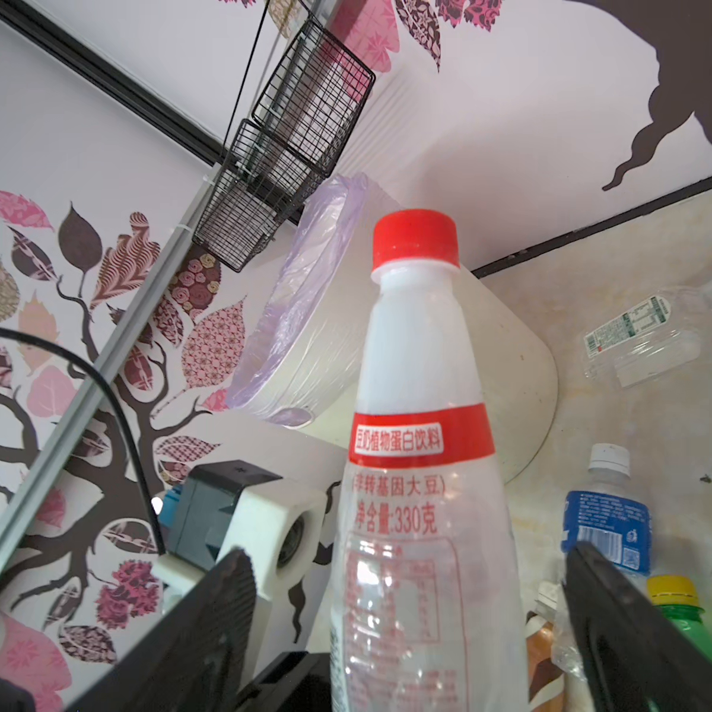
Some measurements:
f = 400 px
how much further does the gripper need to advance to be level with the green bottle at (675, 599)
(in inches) around 3.9 in
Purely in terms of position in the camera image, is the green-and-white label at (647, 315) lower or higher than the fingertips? higher
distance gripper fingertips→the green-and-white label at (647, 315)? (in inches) around 13.4 in
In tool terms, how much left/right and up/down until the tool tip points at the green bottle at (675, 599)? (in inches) right 7.1 in, then down 6.9 in
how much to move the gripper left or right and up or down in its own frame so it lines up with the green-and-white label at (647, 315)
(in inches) right 8.5 in, then down 2.1 in
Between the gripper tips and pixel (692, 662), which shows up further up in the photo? the gripper tips
